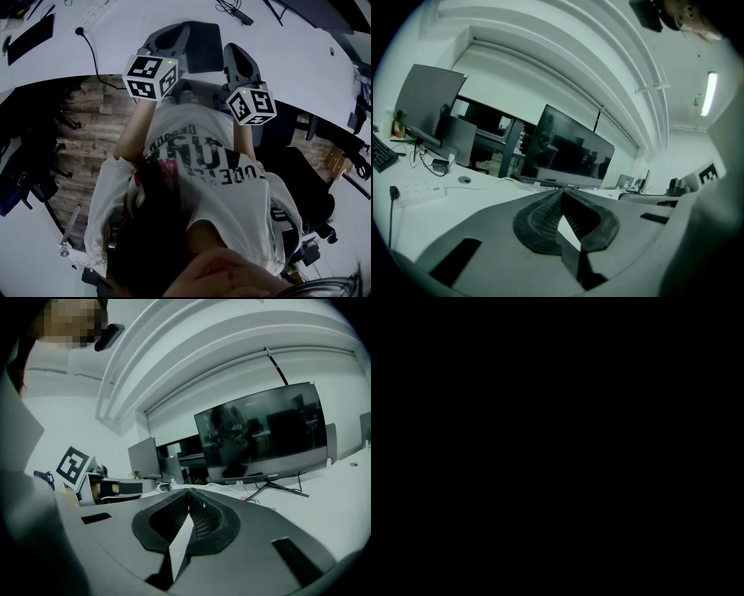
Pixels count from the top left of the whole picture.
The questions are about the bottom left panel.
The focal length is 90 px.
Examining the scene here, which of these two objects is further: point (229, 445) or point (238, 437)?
point (229, 445)

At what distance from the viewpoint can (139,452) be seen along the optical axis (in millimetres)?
846

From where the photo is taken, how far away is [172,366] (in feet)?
2.42

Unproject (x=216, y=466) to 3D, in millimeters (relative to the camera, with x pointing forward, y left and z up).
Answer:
(407, -145, -93)

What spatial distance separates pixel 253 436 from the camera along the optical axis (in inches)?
11.69

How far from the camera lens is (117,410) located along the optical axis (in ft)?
4.22

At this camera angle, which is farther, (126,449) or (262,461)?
(126,449)

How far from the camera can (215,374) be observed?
0.68m

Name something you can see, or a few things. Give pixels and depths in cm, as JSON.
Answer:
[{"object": "large dark monitor", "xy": [262, 434], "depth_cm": 27.6}]

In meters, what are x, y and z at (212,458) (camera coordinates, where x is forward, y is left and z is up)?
(0.409, -0.131, -0.055)

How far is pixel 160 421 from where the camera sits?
1.16 meters

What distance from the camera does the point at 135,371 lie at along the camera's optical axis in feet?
2.36

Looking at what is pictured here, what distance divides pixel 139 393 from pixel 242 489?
1520 millimetres

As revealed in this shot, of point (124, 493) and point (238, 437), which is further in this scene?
point (238, 437)

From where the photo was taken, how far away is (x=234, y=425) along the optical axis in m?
0.33

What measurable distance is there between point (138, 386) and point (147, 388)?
126 millimetres

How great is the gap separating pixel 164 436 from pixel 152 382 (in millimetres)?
708

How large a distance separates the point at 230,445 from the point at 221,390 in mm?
614
